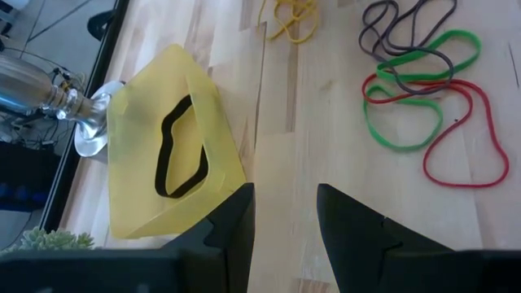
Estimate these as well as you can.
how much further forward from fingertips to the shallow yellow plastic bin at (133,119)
Estimated 0.239 metres.

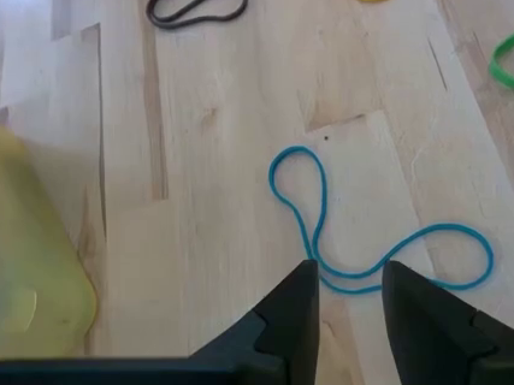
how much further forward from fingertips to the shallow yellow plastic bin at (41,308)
Estimated 0.053 metres.

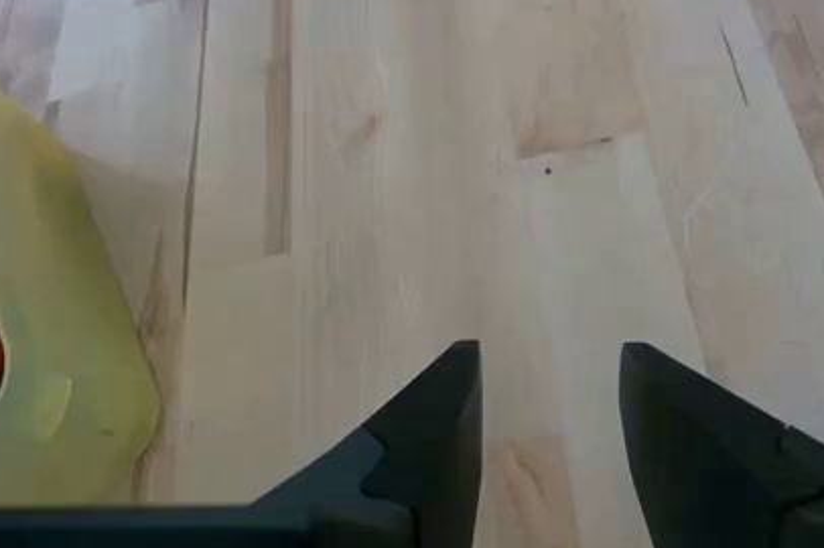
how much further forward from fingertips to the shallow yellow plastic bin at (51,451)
Estimated 0.056 metres.

